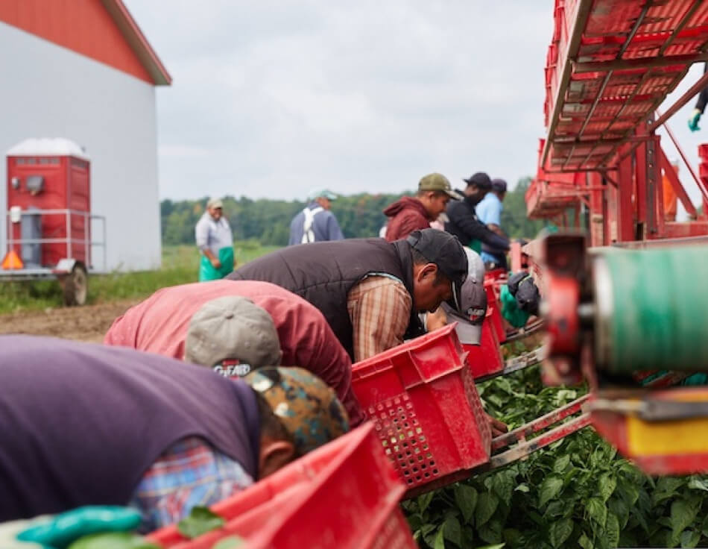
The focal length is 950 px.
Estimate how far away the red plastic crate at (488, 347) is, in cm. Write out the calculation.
Opposite edges: (488, 309), (501, 371)
Real span ≈ 36.5 cm
Span in the image = sqrt((501 - 488)^2 + (371 - 309)^2) = 63 px
Depth = focal length * real span / span in the image = 950 * 36.5 / 63 = 550.4 cm
